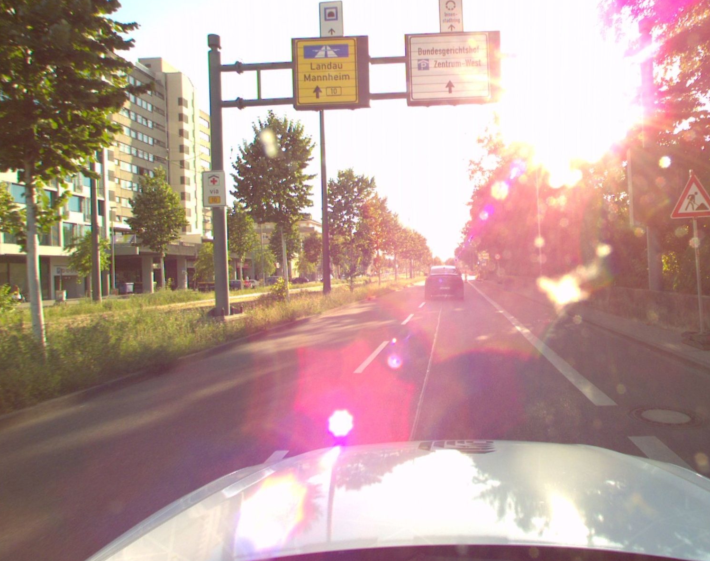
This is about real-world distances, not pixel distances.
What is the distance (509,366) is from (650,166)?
22.9 feet

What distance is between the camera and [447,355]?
7.95 meters

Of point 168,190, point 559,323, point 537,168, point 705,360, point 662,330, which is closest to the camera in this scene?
point 705,360

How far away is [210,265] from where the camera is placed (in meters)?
64.0

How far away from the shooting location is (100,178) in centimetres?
794

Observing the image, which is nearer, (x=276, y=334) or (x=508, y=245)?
(x=276, y=334)

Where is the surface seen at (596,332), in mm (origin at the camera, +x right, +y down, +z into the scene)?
(5498, 1177, 9620)

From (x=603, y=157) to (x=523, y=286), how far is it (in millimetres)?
16366

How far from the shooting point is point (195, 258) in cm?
6449

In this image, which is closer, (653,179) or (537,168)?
(653,179)

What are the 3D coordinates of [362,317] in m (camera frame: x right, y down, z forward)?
(0.38, 1.19, 15.43)

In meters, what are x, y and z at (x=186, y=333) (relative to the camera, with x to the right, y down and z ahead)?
(-3.21, 1.03, 10.12)

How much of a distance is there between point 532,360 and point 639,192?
6.00m

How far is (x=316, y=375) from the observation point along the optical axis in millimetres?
7046

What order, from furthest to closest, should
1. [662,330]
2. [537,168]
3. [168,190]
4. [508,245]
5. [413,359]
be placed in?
[508,245] > [168,190] > [537,168] > [662,330] > [413,359]

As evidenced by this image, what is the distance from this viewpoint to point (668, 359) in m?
6.56

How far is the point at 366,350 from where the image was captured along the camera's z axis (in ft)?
29.4

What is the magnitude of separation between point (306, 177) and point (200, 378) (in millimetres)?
10544

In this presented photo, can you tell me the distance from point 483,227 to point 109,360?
43.3 meters

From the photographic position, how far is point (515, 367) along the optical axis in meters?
6.65

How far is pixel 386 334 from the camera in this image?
36.1 ft

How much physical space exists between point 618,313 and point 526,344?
4.99 m

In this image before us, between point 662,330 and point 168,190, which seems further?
point 168,190
